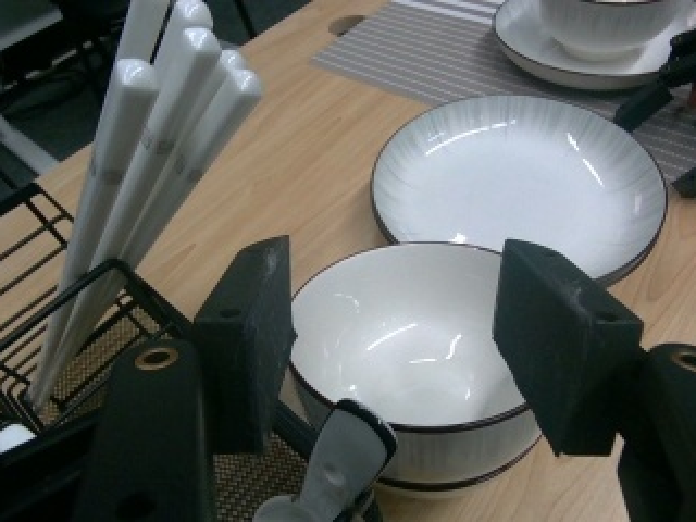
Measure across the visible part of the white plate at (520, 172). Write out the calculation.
True size ≈ 18.1 cm
Edge pixels: (381, 152), (667, 208)
Apparent size = √((667 − 381)² + (208 − 152)²) = 291 px
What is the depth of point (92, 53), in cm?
184.5
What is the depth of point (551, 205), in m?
0.32
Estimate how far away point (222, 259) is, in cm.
34.4
